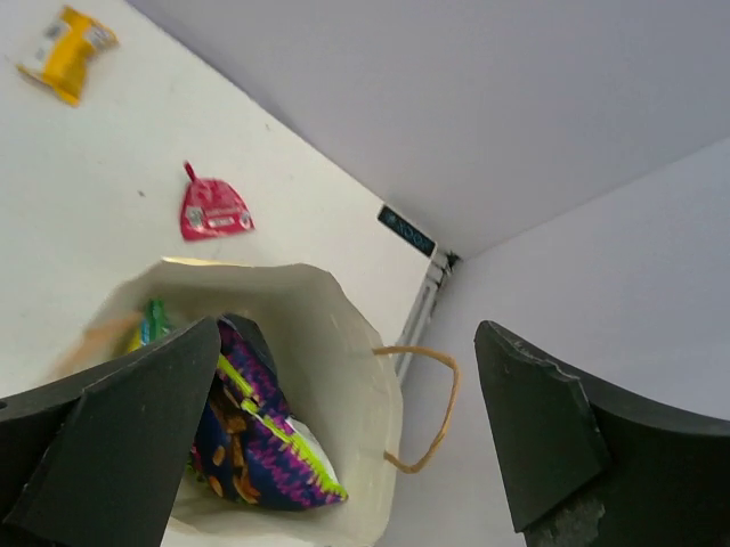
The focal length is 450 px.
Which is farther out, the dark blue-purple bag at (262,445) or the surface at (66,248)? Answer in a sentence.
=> Of the dark blue-purple bag at (262,445) and the surface at (66,248), the more remote from the camera is the surface at (66,248).
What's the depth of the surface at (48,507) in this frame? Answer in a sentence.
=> From the lens, the surface at (48,507) is about 2.8 inches away.
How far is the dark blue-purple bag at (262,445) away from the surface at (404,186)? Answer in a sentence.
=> The distance from the dark blue-purple bag at (262,445) to the surface at (404,186) is 18.0 inches.
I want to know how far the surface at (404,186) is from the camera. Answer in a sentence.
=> From where the picture was taken, the surface at (404,186) is about 26.6 inches away.
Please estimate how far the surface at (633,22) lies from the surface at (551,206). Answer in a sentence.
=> As the crow flies, the surface at (633,22) to the surface at (551,206) is 9.5 inches.
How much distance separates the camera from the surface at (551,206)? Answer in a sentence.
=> The distance between the lens and the surface at (551,206) is 23.4 inches.
